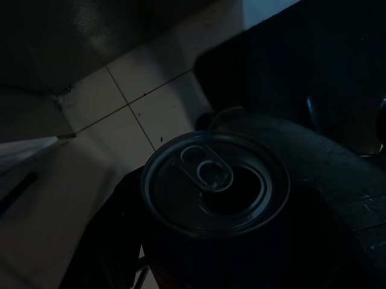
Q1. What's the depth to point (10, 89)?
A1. Roughly 37.7 cm.

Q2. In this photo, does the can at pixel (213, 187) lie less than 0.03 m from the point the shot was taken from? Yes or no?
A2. No.

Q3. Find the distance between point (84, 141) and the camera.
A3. Roughly 56.3 cm.

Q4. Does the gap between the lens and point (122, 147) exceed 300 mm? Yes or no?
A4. Yes.

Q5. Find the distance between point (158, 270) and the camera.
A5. Roughly 7.8 cm.

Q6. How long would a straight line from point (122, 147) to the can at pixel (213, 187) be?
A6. Roughly 51.9 cm.

